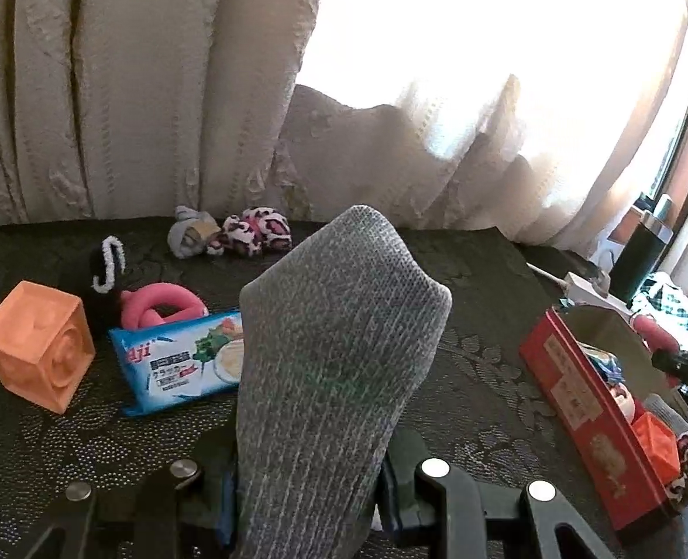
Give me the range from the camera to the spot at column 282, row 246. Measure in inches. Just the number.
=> 13.5
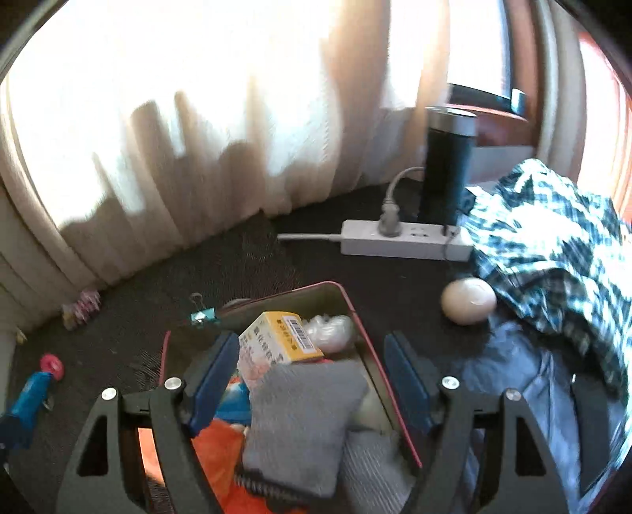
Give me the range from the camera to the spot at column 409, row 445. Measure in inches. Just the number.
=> 4.4
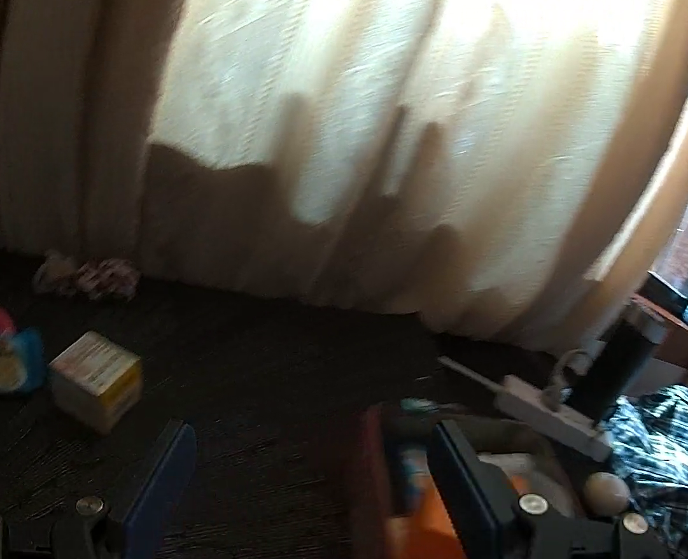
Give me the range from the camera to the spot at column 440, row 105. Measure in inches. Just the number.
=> 15.6
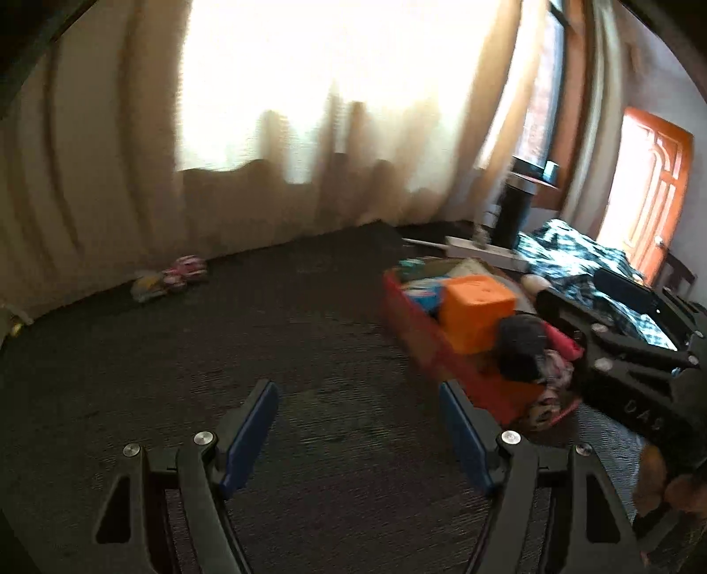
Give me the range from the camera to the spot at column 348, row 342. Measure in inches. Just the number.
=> 11.9
